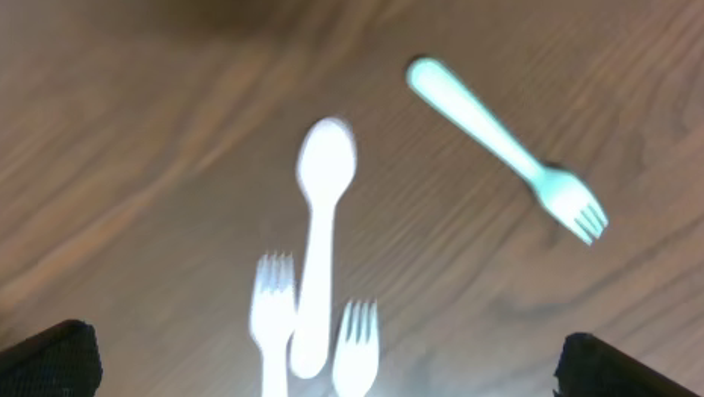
Input: does the camera sit more than 80 centimetres from the spot at 258,270
Output: no
Input: Let me check the distance from the spot at 703,67 to the spot at 221,323.
Output: roughly 34.5 centimetres
Input: Camera distance of the spot at 703,67?
Output: Its depth is about 32.0 centimetres.
Input: Can you measure the spot at 233,38 to the spot at 77,238?
Output: Just about 16.2 centimetres.
Input: I'd like the distance from the camera to the spot at 221,323.
Output: Estimated at 30.7 centimetres.
Input: What's the distance to the spot at 233,38 from the camera position?
Output: I'd estimate 30.9 centimetres.
